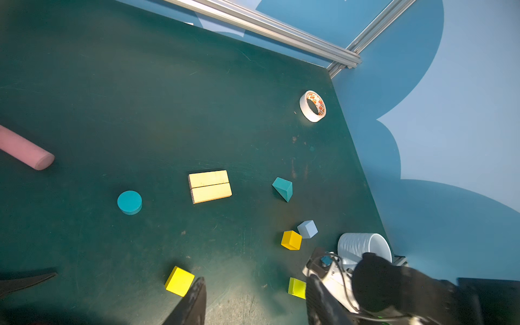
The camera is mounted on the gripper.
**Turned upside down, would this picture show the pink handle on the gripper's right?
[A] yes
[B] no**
A

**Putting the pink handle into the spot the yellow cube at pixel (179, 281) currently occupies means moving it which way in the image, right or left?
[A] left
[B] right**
B

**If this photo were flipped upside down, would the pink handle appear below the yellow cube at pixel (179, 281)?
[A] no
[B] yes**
B

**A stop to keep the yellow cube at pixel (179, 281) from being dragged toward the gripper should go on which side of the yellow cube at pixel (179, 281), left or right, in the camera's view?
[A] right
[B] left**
A

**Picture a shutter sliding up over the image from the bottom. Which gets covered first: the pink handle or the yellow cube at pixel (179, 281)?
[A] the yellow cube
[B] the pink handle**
A

